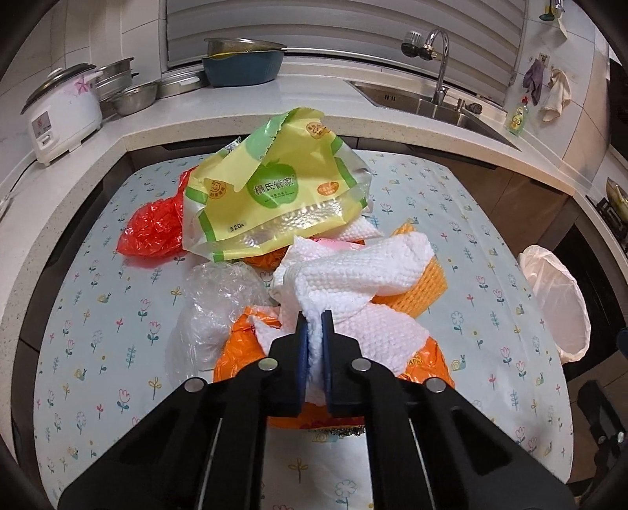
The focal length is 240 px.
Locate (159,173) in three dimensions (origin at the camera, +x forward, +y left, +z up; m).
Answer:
(0.371, 0.293, 0.153)

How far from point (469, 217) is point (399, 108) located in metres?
0.713

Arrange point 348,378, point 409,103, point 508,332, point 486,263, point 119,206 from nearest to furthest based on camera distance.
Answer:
1. point 348,378
2. point 508,332
3. point 486,263
4. point 119,206
5. point 409,103

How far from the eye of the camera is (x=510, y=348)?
18.9 centimetres

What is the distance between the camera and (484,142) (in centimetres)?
46.1

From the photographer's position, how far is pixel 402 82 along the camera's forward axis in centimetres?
78.0

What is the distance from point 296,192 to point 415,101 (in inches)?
35.69

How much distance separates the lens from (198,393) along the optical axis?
62 millimetres

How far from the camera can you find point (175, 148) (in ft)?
1.303

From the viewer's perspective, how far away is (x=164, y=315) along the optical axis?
19.8 centimetres

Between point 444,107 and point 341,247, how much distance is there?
0.959 metres

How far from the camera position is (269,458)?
129mm

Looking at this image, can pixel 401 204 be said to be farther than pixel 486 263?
Yes

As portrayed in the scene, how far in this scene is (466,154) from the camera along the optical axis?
45.6 cm

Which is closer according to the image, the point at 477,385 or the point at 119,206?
the point at 477,385

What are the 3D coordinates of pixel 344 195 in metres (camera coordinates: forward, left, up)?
(0.217, -0.027, 0.054)

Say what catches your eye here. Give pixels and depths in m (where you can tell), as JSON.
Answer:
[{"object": "flowered table", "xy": [98, 314]}, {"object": "orange sponge cloth", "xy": [424, 286], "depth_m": 0.169}, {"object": "white paper towel", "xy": [353, 275], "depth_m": 0.136}, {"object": "blue basin", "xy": [243, 67], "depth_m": 0.516}, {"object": "yellow-green plastic bag", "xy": [275, 188], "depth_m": 0.204}, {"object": "clear crumpled bag", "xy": [216, 298]}]

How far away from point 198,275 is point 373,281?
12.1 cm
